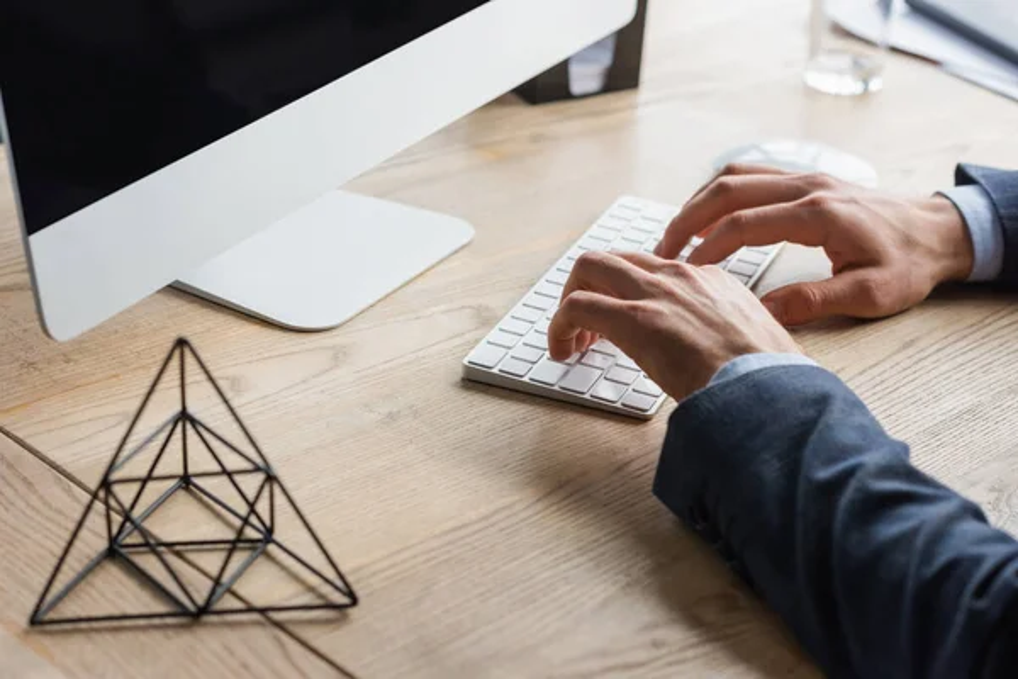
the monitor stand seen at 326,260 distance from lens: 126 cm.
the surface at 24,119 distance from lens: 98 cm.
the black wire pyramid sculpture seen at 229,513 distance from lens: 104 cm.
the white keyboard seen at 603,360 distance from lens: 117 cm.
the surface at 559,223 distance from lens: 134 cm.
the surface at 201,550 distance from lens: 102 cm.
